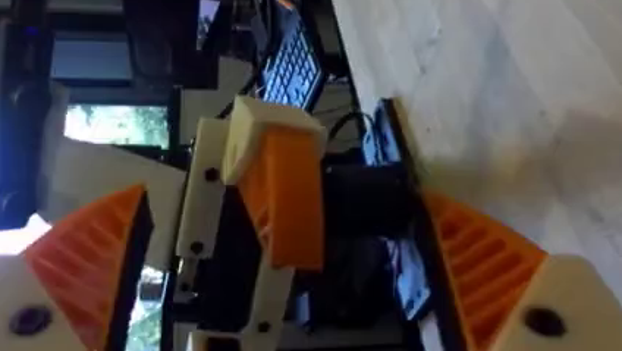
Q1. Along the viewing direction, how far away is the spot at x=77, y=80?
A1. 3.218 m

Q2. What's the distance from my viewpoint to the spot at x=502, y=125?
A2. 0.338 m

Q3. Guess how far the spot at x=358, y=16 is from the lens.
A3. 0.612 m

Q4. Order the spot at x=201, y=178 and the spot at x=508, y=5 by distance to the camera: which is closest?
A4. the spot at x=201, y=178

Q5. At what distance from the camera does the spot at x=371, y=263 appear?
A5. 1.619 m

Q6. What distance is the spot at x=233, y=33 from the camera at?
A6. 1.867 m

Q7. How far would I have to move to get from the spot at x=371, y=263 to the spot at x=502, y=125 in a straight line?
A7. 1.316 m

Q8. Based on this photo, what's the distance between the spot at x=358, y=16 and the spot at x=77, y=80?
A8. 3.032 m

